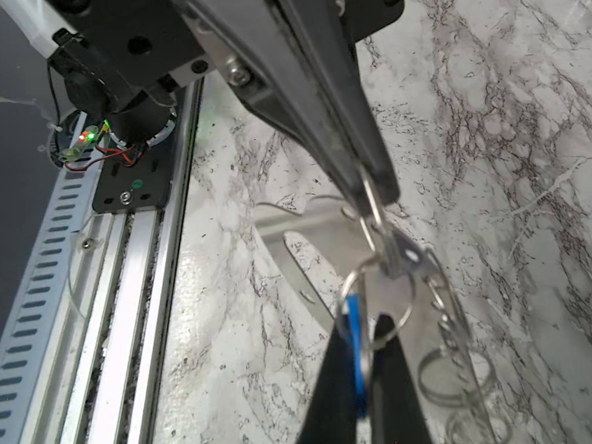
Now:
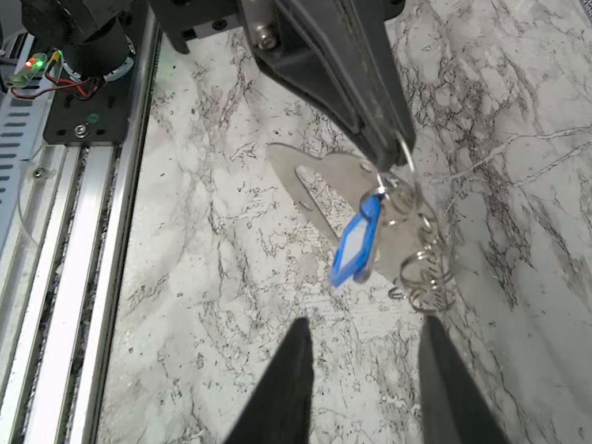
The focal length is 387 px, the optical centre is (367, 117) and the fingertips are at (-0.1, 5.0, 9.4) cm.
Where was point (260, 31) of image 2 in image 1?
[229, 66]
